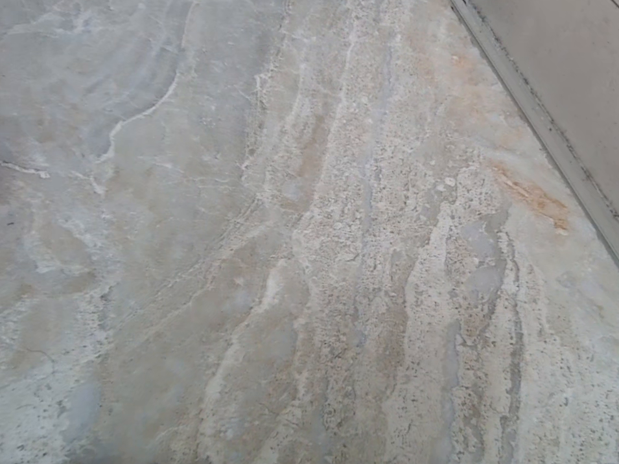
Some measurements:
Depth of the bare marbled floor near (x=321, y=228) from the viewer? 22.4 cm.
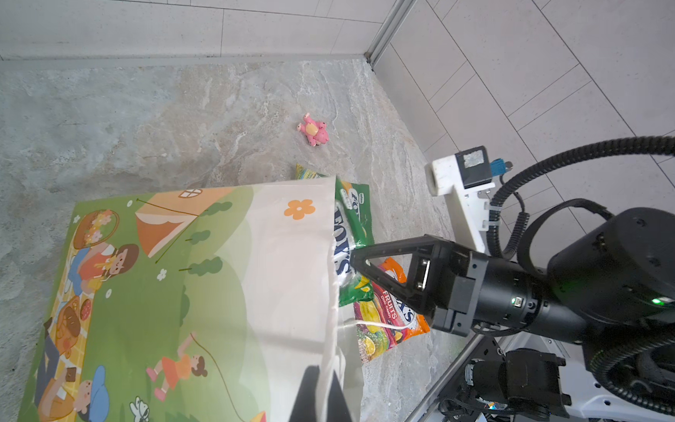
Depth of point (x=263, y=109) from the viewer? 51.4 cm.
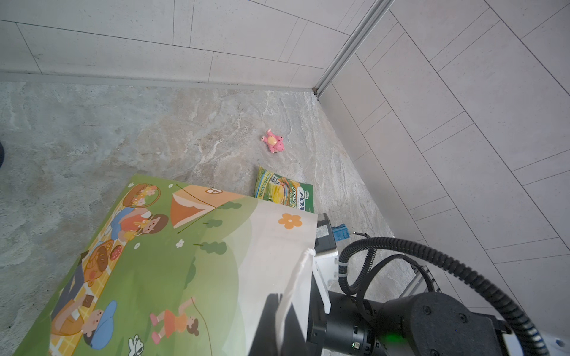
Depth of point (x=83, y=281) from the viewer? 20.4 cm.
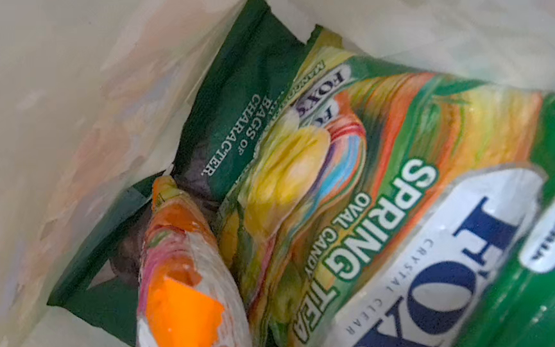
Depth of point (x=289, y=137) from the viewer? 18.1 cm.
